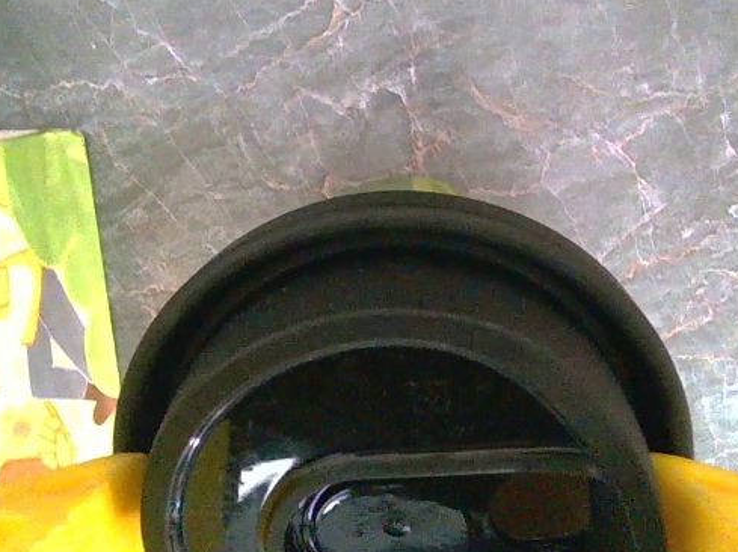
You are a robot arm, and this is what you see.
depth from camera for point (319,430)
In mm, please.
80 mm.
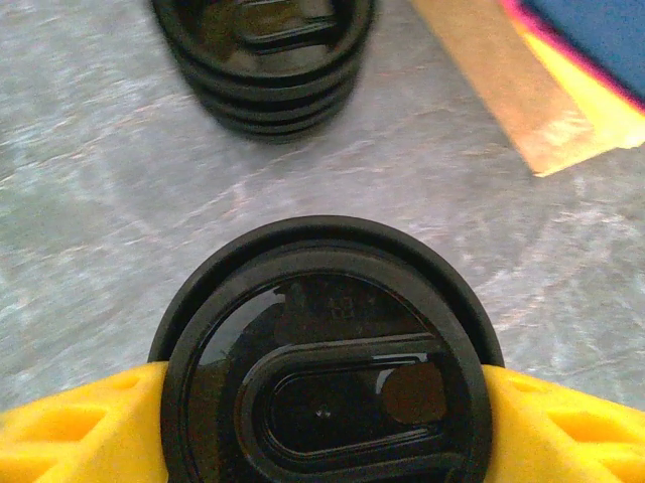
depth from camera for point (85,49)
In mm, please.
212 mm.
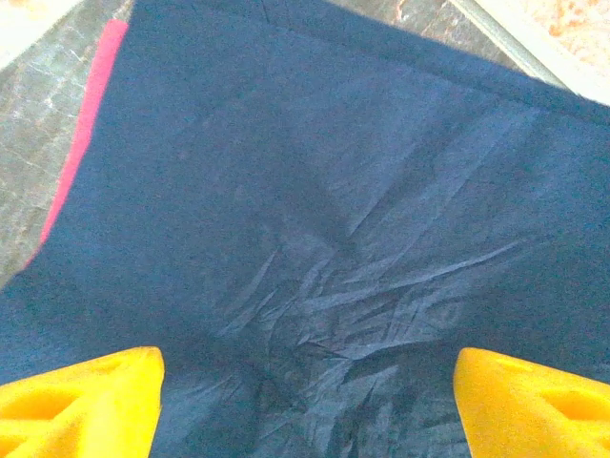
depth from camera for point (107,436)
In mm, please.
69 mm.
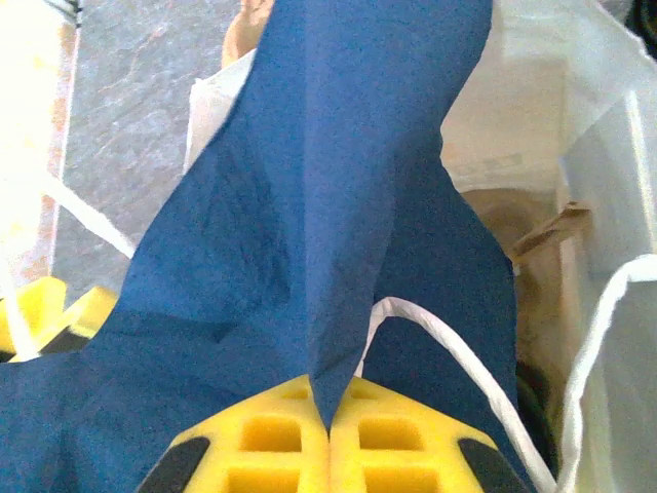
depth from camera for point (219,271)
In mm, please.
128 mm.
